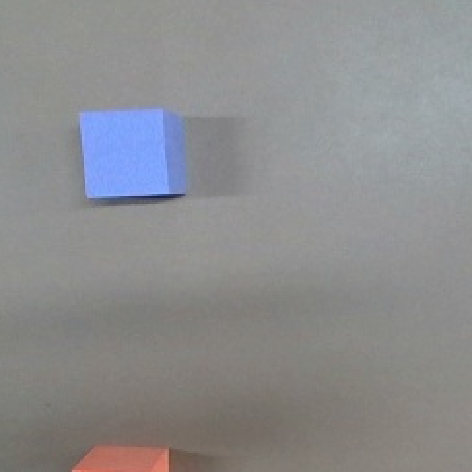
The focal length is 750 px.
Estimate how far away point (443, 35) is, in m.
0.564
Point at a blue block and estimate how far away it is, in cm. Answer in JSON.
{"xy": [131, 146], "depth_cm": 52.7}
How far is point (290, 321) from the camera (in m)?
0.611
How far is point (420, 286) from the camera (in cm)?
60.2
